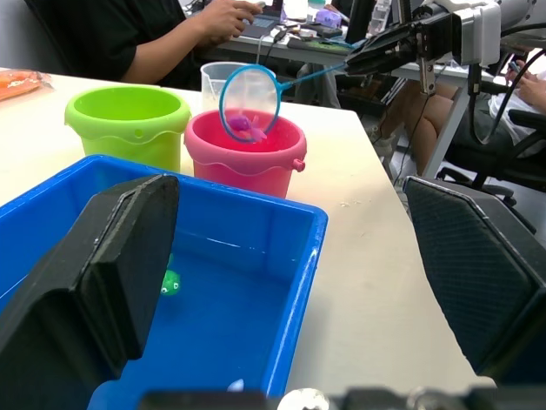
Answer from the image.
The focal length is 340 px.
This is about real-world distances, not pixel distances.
Input: distance between the spot at 303,305 and the spot at 282,35? Use a full sentence.
Output: The spot at 303,305 and the spot at 282,35 sit about 1.213 metres from each other.
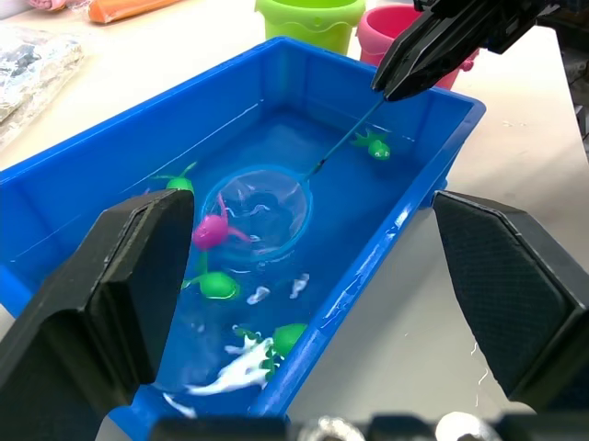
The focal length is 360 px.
Input: distance between the spot at 288,116 and the spot at 210,393? Use a full sentence.
Output: The spot at 288,116 and the spot at 210,393 sit about 0.254 metres from each other.
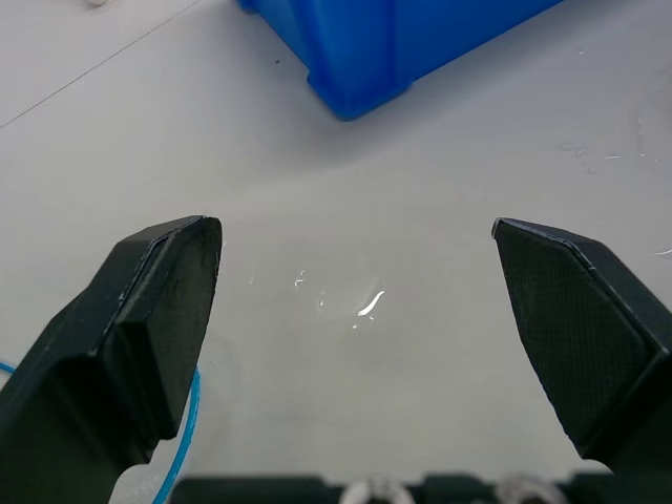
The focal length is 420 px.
Input: distance between the spot at 140,281 and the spot at 350,337? Use a full sentence.
Output: The spot at 140,281 and the spot at 350,337 sit about 0.101 metres from each other.
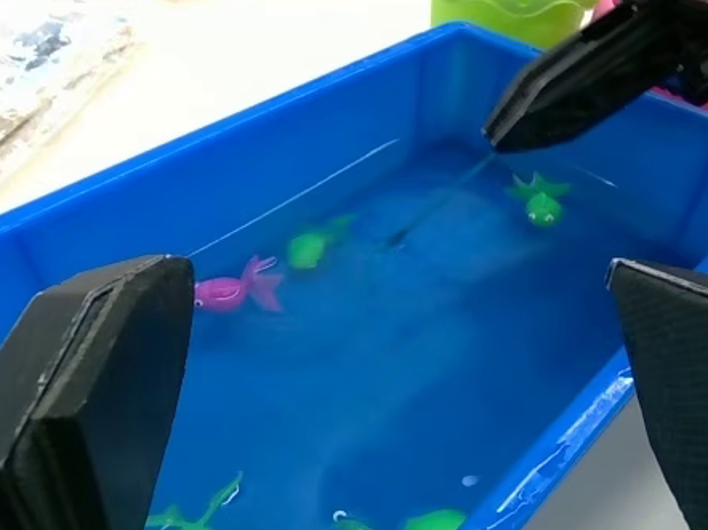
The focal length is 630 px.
Input: distance between the spot at 24,4 and the spot at 574,10? Use a full sentence.
Output: The spot at 24,4 and the spot at 574,10 sit about 0.432 metres from each other.
